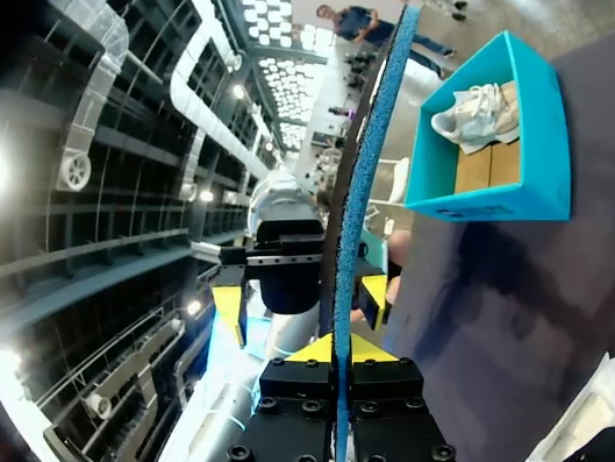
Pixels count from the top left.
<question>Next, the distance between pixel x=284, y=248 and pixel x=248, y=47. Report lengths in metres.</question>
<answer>7.86</answer>
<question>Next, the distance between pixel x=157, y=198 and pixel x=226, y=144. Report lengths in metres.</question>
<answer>2.36</answer>
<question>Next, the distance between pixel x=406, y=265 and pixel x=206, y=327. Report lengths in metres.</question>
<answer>7.10</answer>
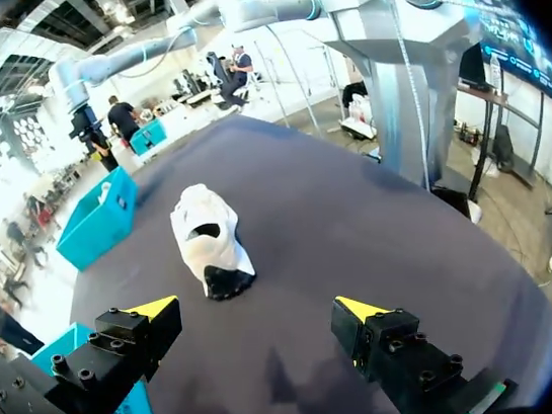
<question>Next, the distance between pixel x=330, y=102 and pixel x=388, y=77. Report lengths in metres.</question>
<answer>2.81</answer>
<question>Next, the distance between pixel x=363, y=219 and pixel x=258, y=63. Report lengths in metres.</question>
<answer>4.34</answer>
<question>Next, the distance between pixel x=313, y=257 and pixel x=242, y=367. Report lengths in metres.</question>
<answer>0.20</answer>
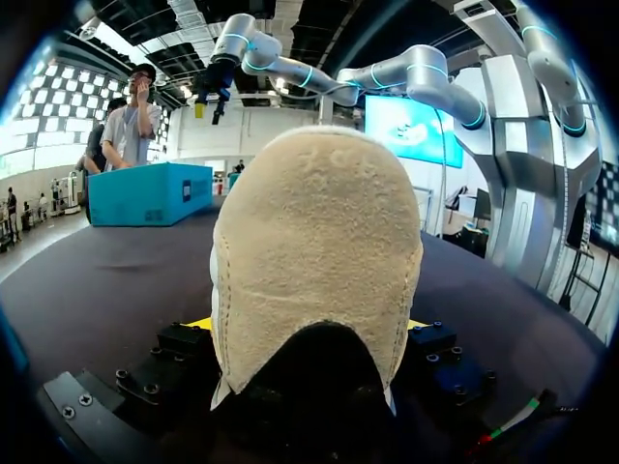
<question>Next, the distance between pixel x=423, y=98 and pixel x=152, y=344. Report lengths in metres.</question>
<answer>0.67</answer>
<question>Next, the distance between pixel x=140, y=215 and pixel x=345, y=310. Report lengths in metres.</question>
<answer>0.49</answer>
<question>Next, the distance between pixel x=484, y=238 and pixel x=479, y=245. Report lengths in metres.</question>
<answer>0.10</answer>
